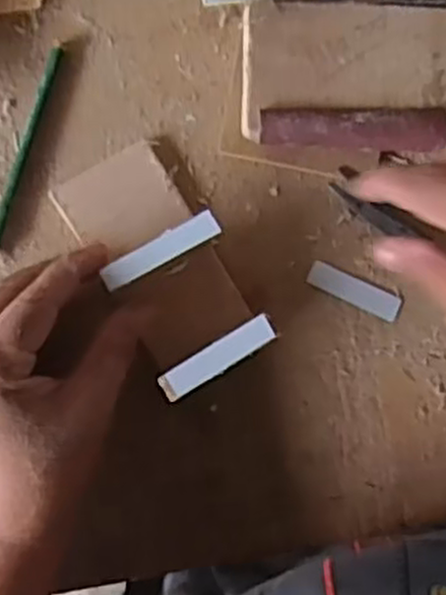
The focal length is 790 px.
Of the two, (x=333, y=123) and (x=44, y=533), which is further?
(x=333, y=123)

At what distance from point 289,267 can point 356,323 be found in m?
0.046

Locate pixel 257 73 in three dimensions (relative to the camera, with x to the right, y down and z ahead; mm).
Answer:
(18, -113, 401)

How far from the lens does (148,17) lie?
427 millimetres

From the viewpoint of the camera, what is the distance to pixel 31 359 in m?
0.346

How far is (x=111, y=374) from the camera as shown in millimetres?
357

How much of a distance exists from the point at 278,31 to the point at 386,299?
148 mm

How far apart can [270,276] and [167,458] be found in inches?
4.22

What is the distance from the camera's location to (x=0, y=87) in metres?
0.418

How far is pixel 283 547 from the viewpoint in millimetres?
404

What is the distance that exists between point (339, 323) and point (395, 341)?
0.103ft

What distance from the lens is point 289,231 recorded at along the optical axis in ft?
1.366

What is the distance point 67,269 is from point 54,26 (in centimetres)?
14.7

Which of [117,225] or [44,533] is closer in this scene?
[44,533]

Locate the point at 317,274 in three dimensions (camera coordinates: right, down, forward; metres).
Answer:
(0.050, -0.012, 0.414)

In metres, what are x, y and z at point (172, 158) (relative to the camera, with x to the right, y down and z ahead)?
(-0.026, -0.073, 0.418)

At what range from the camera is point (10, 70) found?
419 mm

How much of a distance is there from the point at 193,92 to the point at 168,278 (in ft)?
0.333

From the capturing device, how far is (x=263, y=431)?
406mm

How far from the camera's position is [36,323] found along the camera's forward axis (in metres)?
0.342
